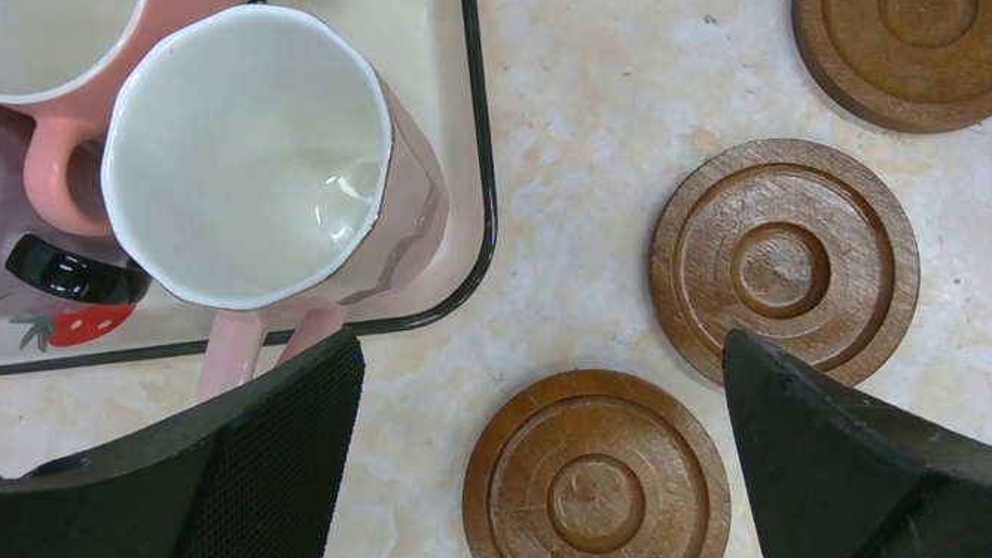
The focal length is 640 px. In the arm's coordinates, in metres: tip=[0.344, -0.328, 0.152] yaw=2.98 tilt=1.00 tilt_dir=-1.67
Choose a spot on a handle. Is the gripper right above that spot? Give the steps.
Handle: at (60, 136)
Spot straight below the gripper: (570, 347)
Gap right in the picture ≈ -0.158 m
Gap up in the picture ≈ 0.066 m
Picture right, in the arm's axes = (cos(yaw), sin(yaw)) = (cos(2.98), sin(2.98)) = (-0.987, 0.161)
Picture up, in the arm's axes = (-sin(yaw), cos(yaw)) = (-0.161, -0.987)
Move = gap right × picture right + gap up × picture up = -0.158 × (-0.987, 0.161) + 0.066 × (-0.161, -0.987) = (0.145, -0.091) m
Target = tip + move = (0.344, -0.328) + (0.145, -0.091) = (0.489, -0.419) m
Length of the move = √(0.145² + (-0.091)²) = 0.171 m
Lined up (within 0.02 m)? 0.171 ≥ 0.02, so no
